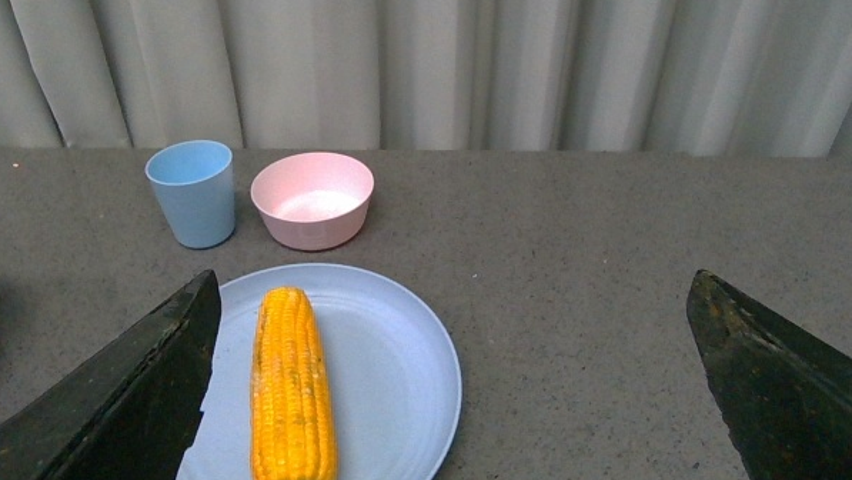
gripper advance to level with the plate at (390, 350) (inches)	8.7
tool tip to the corn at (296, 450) (inches)	10.4
L/R offset from the fingertips to the plate (inches; positive means right)	-0.5
